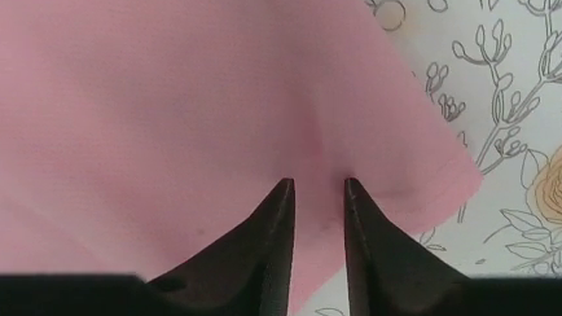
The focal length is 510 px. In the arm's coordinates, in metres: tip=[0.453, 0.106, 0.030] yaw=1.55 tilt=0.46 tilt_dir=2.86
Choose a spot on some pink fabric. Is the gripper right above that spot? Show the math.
Pink fabric: pixel (143, 45)
Going straight down, the gripper lands at: (313, 166)
Offset right in the picture ≈ -0.047 m
Offset up in the picture ≈ 0.042 m
Picture right, in the arm's axes = (cos(yaw), sin(yaw)) = (cos(1.55), sin(1.55)) = (0.021, 1.000)
Picture up, in the arm's axes = (-sin(yaw), cos(yaw)) = (-1.000, 0.021)
Move = offset right * picture right + offset up * picture up = -0.047 * (0.021, 1.000) + 0.042 * (-1.000, 0.021) = (-0.043, -0.046) m
Goal = tip + move = (0.453, 0.106) + (-0.043, -0.046) = (0.410, 0.060) m
Distance to move = sqrt((-0.043)^2 + (-0.046)^2) = 0.063 m
Lined up (within 0.02 m)? 0.063 >= 0.02, so no
